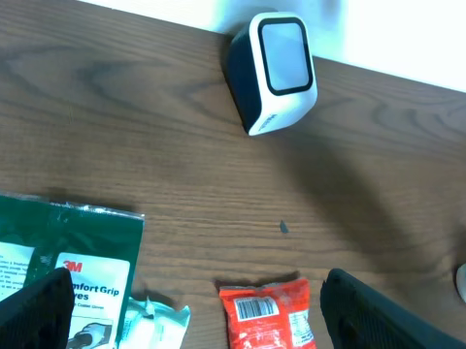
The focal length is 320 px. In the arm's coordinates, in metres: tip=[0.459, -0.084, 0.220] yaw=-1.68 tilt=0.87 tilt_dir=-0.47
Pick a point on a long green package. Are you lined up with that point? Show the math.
Long green package: at (36, 236)
Spot straight below the gripper: (104, 284)
Error right in the image ≈ -0.059 m
Error up in the image ≈ 0.038 m
Image right, in the arm's axes = (cos(yaw), sin(yaw)) = (cos(-1.68), sin(-1.68)) = (-0.109, -0.994)
Image up, in the arm's axes = (-sin(yaw), cos(yaw)) = (0.994, -0.109)
Move = error right × image right + error up × image up = -0.059 × (-0.109, -0.994) + 0.038 × (0.994, -0.109) = (0.044, 0.055) m
New position = tip + move = (0.459, -0.084) + (0.044, 0.055) = (0.503, -0.029) m
Distance to move = √(0.044² + 0.055²) = 0.070 m
Lined up (within 0.02 m)? 0.070 ≥ 0.02, so no
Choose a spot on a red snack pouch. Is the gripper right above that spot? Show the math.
Red snack pouch: at (267, 308)
Spot straight below the gripper: (104, 284)
Error right in the image ≈ 0.160 m
Error up in the image ≈ -0.022 m
Image right, in the arm's axes = (cos(yaw), sin(yaw)) = (cos(-1.68), sin(-1.68)) = (-0.109, -0.994)
Image up, in the arm's axes = (-sin(yaw), cos(yaw)) = (0.994, -0.109)
Move = error right × image right + error up × image up = 0.160 × (-0.109, -0.994) + (-0.022) × (0.994, -0.109) = (-0.039, -0.157) m
New position = tip + move = (0.459, -0.084) + (-0.039, -0.157) = (0.420, -0.241) m
Distance to move = √((-0.039)² + (-0.157)²) = 0.162 m
Lined up (within 0.02 m)? 0.162 ≥ 0.02, so no
